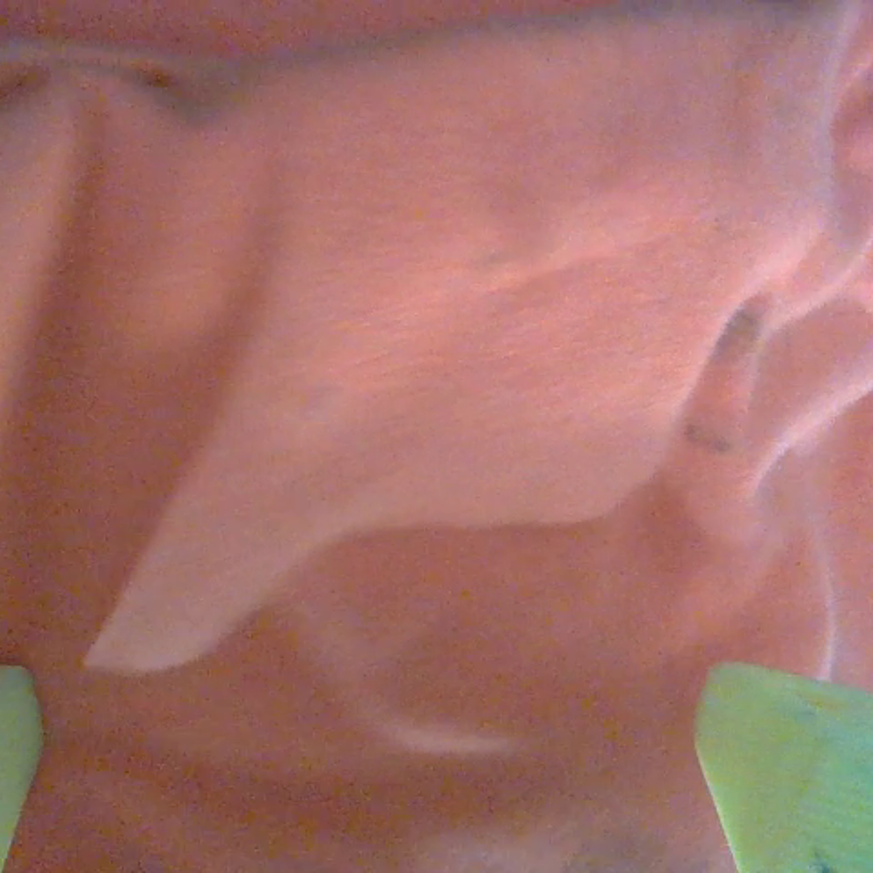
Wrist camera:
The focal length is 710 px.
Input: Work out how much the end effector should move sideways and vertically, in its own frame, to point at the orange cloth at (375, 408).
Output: right 0.1 cm, up 3.2 cm
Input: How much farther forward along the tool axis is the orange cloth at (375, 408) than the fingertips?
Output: 2.1 cm
